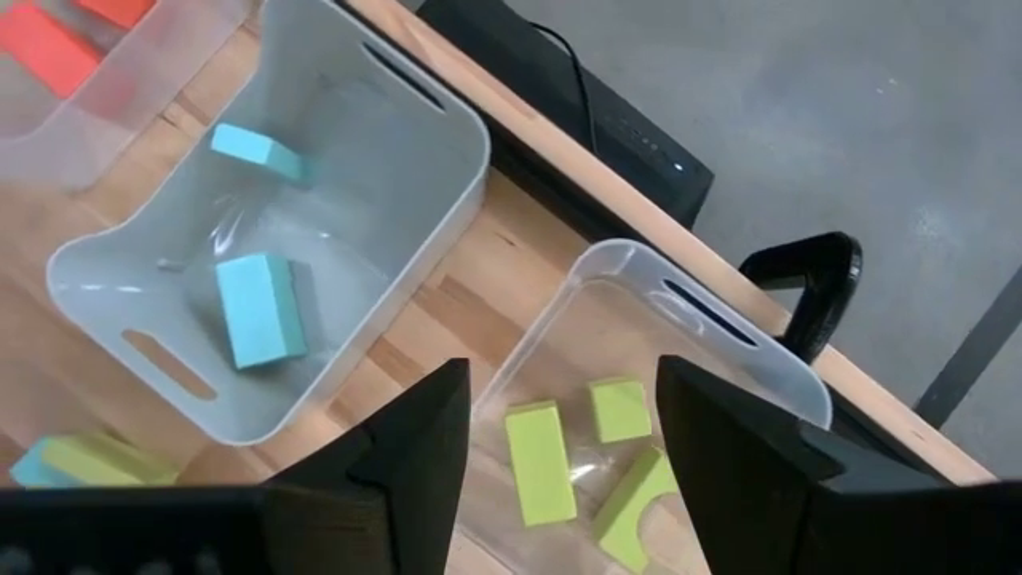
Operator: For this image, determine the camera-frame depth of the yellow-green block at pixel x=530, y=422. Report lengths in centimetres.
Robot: 28.4 cm.
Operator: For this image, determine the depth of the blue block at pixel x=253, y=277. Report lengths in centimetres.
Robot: 29.0 cm.
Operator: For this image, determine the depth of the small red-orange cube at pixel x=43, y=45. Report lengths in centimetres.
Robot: 30.2 cm.
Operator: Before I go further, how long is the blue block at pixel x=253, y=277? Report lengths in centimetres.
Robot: 6.0 cm.
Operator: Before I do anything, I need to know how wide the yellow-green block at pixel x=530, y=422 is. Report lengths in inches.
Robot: 1.2 in.
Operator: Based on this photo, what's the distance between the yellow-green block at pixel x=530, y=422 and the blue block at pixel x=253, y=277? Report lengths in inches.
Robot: 6.9 in.
